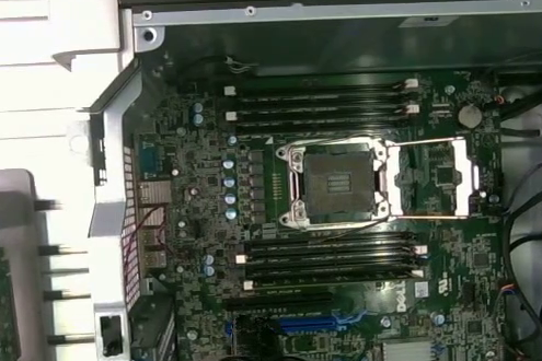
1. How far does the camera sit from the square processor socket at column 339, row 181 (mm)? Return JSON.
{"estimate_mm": 359}
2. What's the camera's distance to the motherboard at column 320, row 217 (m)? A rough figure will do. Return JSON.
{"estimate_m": 0.36}
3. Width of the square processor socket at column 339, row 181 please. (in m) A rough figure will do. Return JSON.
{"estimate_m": 0.06}
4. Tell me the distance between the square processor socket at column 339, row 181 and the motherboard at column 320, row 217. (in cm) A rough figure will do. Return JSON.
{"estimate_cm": 3}
